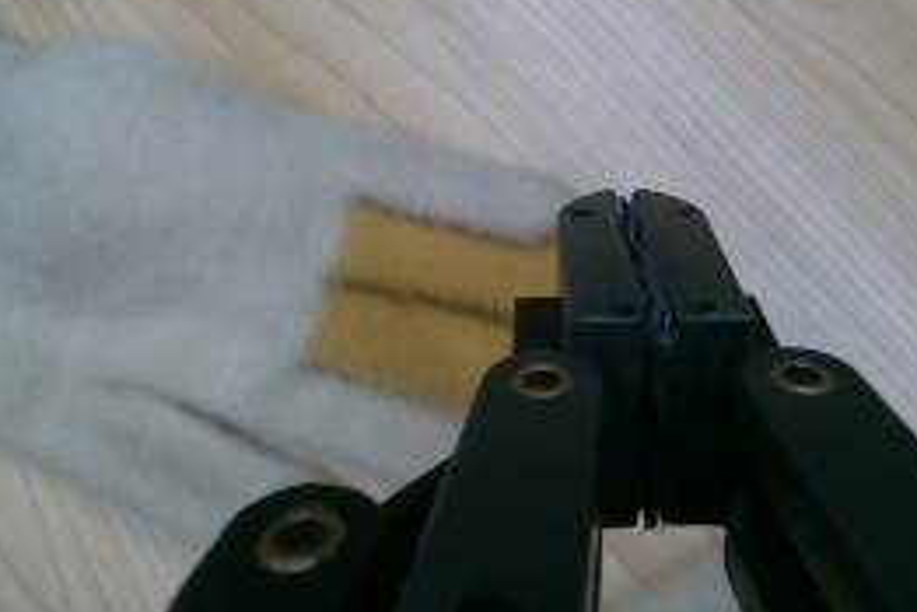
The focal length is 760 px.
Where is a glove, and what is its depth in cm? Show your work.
Location: (141, 257)
Edges: (84, 481), (216, 78)
Apparent size = √((216 - 84)² + (481 - 78)²) = 424 px
Physical size ≈ 9.7 cm
Depth = focal length · physical size / apparent size = 760 · 9.7 / 424 = 17.4 cm
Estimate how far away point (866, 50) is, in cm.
20.9
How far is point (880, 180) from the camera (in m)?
0.196
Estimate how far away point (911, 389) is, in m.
0.178
